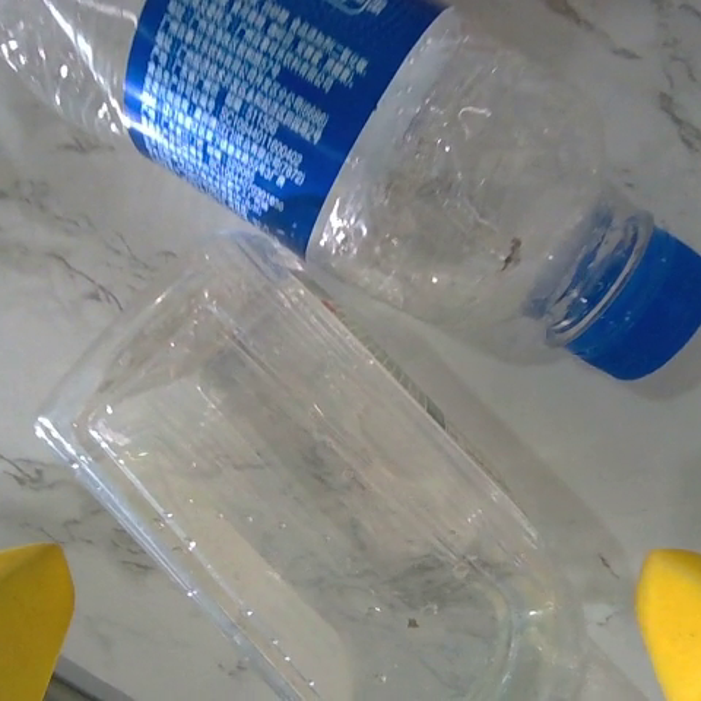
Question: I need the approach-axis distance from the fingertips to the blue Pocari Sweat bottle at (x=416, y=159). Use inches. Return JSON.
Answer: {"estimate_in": 1.3}

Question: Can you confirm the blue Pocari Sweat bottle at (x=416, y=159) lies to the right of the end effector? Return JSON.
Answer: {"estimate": true}

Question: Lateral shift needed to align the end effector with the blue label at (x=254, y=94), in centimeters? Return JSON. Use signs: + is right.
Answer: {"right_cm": -1.7}

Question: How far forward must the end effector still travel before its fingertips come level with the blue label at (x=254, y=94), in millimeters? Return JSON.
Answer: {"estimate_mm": 34}

